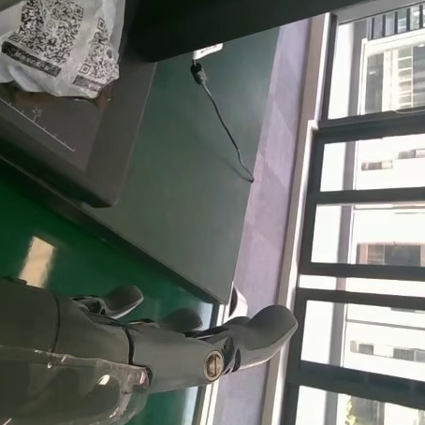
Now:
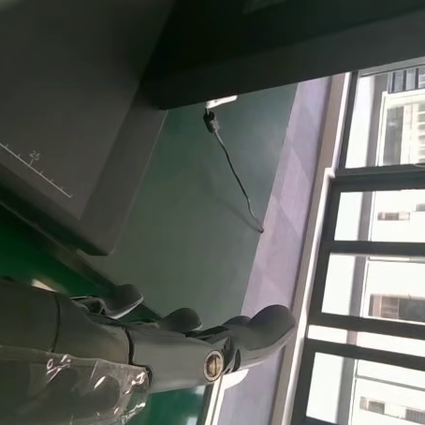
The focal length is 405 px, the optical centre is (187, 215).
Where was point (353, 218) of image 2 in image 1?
[337, 169]
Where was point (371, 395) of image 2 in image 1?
[360, 338]
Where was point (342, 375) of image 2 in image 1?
[333, 320]
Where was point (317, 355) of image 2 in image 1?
[309, 302]
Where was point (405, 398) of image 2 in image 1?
[392, 338]
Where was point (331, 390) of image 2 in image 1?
[324, 335]
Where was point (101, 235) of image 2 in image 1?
[104, 187]
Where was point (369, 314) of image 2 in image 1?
[356, 261]
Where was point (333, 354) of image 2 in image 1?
[324, 300]
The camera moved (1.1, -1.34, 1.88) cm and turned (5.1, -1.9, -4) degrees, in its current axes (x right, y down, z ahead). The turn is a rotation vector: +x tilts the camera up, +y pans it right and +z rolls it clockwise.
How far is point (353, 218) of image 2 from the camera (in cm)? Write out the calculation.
Same point in image 1: (337, 169)
Lens distortion: small
Without the rotation = (337, 169) rotated by (-5.1, 1.9, 4) degrees = (353, 216)
Parallax in y = 216 - 218 = -2 px, too small to triangulate
Depth by eye ≈ 266.5 cm
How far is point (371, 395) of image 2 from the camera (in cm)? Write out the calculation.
Same point in image 1: (360, 338)
Lens distortion: small
Without the rotation = (360, 338) rotated by (-5.1, 1.9, 4) degrees = (371, 394)
Parallax in y = 394 - 395 = -1 px, too small to triangulate
Depth by eye ≈ 213.9 cm
